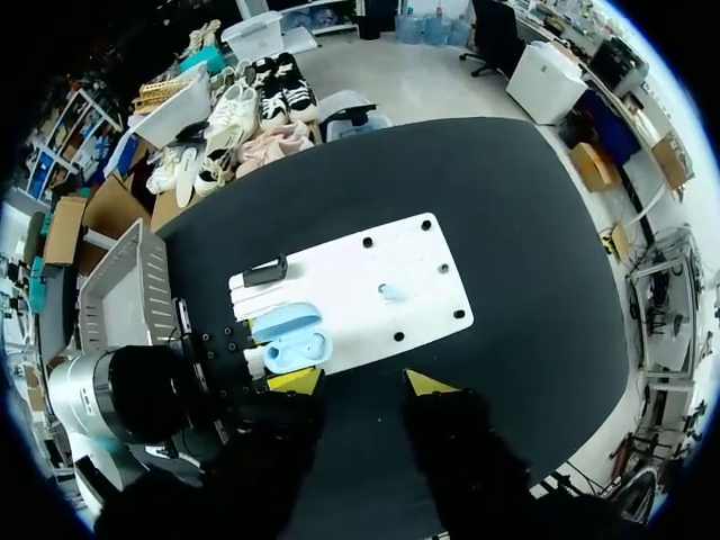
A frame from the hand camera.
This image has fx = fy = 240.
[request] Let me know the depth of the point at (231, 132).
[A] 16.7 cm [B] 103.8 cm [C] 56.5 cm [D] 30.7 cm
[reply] [C]
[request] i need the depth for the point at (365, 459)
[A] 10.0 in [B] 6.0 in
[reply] [A]
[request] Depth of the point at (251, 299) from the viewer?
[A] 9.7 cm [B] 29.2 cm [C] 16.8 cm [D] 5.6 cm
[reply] [B]
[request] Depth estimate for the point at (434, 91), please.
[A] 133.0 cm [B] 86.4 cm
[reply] [A]
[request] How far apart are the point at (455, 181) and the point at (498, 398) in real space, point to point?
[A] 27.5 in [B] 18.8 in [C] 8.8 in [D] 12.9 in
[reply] [D]
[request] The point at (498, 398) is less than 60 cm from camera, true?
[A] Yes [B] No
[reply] [A]
